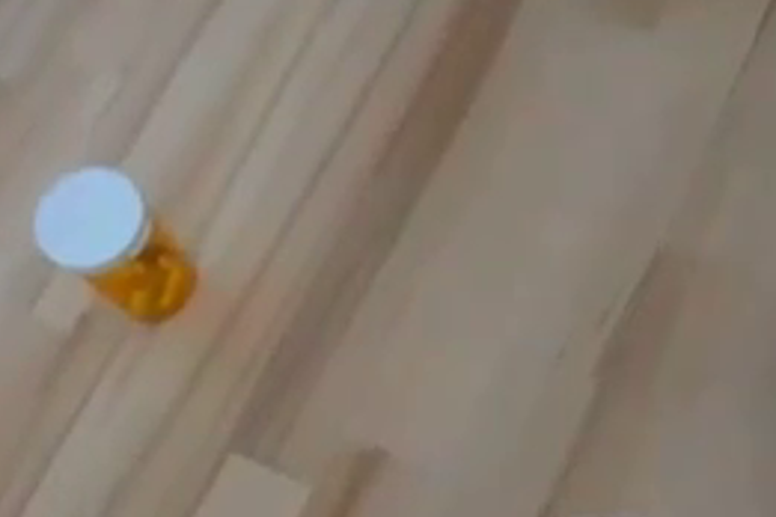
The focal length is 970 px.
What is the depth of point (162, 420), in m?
0.43
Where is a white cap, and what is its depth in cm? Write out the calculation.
Position in the image: (90, 209)
Edges: (39, 246), (140, 195)
Span in the image = √((140 − 39)² + (246 − 195)²) = 113 px
True span ≈ 4.5 cm
Distance from the camera = focal length × true span / span in the image = 970 × 4.5 / 113 = 38.6 cm
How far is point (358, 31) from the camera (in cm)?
48.3
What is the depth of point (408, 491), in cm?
41.4
